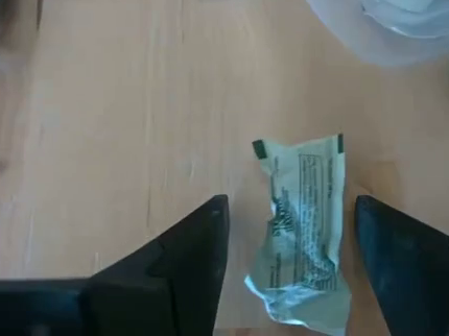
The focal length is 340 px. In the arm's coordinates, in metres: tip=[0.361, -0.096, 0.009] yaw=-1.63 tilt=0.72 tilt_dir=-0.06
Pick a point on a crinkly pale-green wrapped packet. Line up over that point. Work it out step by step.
Crinkly pale-green wrapped packet: at (299, 229)
Going straight down, the gripper lands at: (294, 210)
Error right in the picture ≈ 0.000 m
Error up in the picture ≈ -0.007 m
Picture right, in the arm's axes = (cos(yaw), sin(yaw)) = (cos(-1.63), sin(-1.63)) = (-0.059, -0.998)
Picture up, in the arm's axes = (-sin(yaw), cos(yaw)) = (0.998, -0.059)
Move = error right · picture right + error up · picture up = 0.000 · (-0.059, -0.998) + (-0.007) · (0.998, -0.059) = (-0.007, 0.000) m
Target = tip + move = (0.361, -0.096) + (-0.007, 0.000) = (0.354, -0.096) m
Length of the move = √((-0.007)² + 0.000²) = 0.007 m
Lined up to begin with (within 0.02 m)? 0.007 < 0.02, so yes
